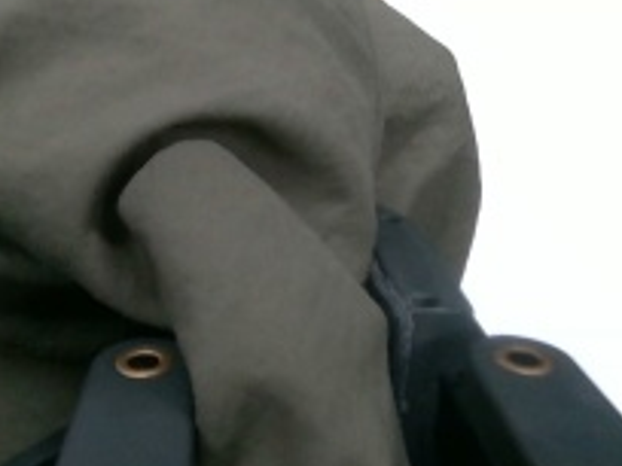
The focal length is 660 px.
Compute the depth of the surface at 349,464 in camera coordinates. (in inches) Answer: around 2.8 in
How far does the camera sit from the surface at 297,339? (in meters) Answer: around 0.072 m
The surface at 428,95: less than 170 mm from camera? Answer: yes
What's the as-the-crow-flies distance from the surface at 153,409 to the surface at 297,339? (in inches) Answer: around 0.7 in
